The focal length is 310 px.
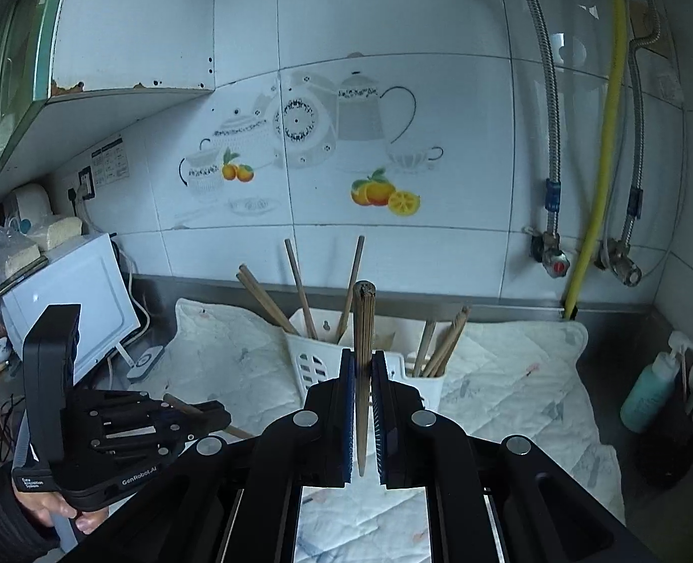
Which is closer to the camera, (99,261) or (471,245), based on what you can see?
(471,245)

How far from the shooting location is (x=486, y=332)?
0.432m

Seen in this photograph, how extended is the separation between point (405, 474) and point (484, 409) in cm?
38.9

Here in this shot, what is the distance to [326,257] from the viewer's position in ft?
1.625

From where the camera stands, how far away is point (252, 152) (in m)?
0.446

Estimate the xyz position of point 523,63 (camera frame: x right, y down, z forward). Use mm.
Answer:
(231, -290, 283)

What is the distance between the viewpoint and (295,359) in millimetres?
373

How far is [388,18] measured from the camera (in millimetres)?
304

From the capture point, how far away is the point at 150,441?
0.151 m

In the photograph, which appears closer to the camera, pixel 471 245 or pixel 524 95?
pixel 524 95

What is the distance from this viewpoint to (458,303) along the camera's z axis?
1.473 ft

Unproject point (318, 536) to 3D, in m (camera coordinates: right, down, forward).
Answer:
(-0.033, 0.270, 0.244)

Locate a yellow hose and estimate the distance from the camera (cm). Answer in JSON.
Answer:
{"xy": [602, 181], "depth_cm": 28.2}

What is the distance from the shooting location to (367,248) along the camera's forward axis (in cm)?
46.9

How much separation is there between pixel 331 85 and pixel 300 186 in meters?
0.161

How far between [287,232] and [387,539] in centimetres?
45.3

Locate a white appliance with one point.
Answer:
(68, 296)

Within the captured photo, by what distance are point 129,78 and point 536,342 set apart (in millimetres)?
688

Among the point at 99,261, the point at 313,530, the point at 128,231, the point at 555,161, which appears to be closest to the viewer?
the point at 313,530
